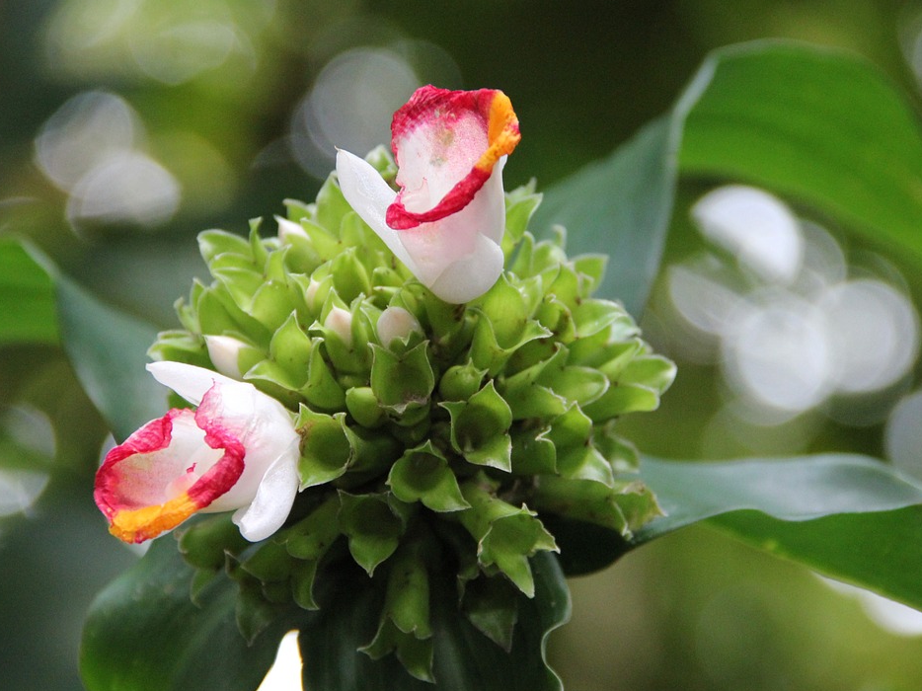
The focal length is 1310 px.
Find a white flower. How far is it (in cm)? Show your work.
Position in the image: (441, 190)
Opposite edges: (436, 293), (448, 91)
Size in pixels = √((448 - 436)² + (293 - 91)²) = 202 px
True size ≈ 3.2 cm
Distance = focal length · true size / size in pixels = 1310 · 3.2 / 202 = 20.8 cm
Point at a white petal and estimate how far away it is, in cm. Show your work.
Position in the image: (369, 198)
Opposite edges: (342, 150), (410, 268)
Size in pixels = √((410 - 342)² + (268 - 150)²) = 136 px
True size ≈ 2.1 cm
Distance = focal length · true size / size in pixels = 1310 · 2.1 / 136 = 20.2 cm
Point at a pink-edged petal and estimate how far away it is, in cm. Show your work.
Position in the image: (164, 476)
Opposite edges: (101, 510), (235, 437)
Size in pixels = √((235 - 101)² + (510 - 437)²) = 153 px
True size ≈ 2.2 cm
Distance = focal length · true size / size in pixels = 1310 · 2.2 / 153 = 18.8 cm
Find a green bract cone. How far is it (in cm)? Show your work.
Position in the image: (417, 416)
Opposite edges: (178, 313), (655, 510)
Size in pixels = √((655 - 178)² + (510 - 313)²) = 516 px
True size ≈ 8.7 cm
Distance = focal length · true size / size in pixels = 1310 · 8.7 / 516 = 22.1 cm
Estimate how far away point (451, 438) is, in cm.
21.5
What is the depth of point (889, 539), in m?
0.230
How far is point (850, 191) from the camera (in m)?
0.323
